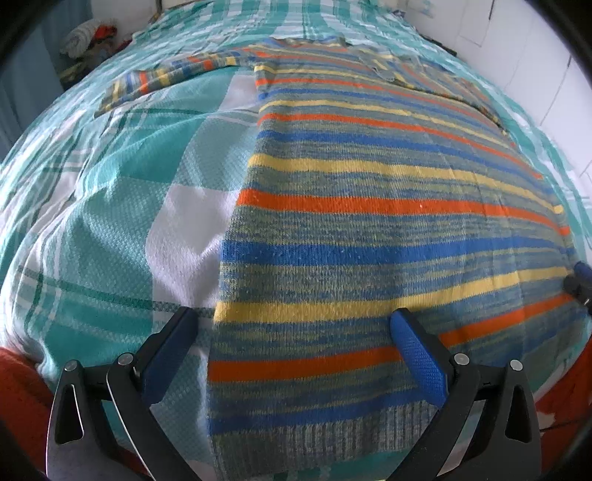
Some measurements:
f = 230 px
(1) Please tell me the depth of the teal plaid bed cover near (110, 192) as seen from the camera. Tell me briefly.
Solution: Approximately 4.3 inches.
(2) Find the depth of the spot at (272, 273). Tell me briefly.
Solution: Somewhere near 3.8 inches.
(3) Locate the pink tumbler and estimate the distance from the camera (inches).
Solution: I don't see the pink tumbler anywhere in the frame.
